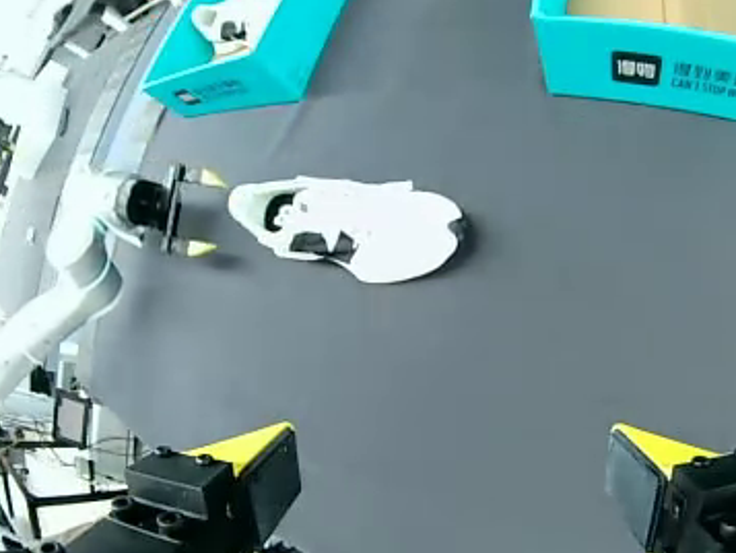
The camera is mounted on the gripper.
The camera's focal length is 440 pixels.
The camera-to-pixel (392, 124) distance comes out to 57.6 centimeters.
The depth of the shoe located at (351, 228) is 48.9 centimeters.
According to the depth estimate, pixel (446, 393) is 46.4 centimeters from the camera.
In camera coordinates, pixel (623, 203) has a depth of 40.7 centimeters.
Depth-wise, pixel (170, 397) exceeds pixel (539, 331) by 27.1 centimeters.
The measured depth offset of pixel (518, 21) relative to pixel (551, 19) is 17.1 centimeters.
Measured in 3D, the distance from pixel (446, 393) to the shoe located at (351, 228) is 21.3 centimeters.
